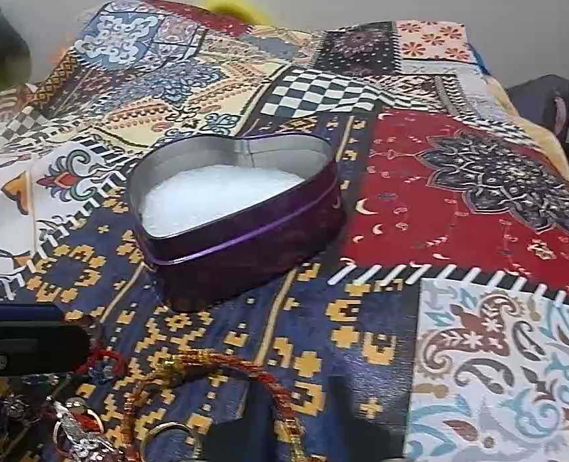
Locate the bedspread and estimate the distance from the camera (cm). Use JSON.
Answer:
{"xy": [533, 370], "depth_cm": 10.8}

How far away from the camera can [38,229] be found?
0.704 feet

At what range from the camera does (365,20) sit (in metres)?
1.283

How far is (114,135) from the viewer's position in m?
0.285

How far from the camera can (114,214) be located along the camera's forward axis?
0.224 m

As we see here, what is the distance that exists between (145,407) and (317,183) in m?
0.108

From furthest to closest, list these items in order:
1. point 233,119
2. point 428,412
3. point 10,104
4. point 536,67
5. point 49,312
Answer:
point 536,67 > point 10,104 > point 233,119 > point 49,312 > point 428,412

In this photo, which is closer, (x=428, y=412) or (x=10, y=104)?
(x=428, y=412)

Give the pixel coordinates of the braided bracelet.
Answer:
[233,366]

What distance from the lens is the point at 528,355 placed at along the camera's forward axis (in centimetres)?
11.3

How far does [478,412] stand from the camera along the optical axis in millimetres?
101

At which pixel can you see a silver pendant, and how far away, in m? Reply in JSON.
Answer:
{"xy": [88, 439], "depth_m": 0.105}

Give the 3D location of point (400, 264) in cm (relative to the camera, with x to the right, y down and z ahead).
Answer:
(4.7, 1.3, 16.1)

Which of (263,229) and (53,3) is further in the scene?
(53,3)

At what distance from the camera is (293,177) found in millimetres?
197

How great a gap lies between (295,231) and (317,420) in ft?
0.253

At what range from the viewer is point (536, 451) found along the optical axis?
0.287ft

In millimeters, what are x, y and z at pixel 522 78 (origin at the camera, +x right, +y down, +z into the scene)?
(885, -612, 1295)

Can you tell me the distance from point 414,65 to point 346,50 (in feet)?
0.430

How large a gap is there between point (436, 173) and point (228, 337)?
0.489 ft
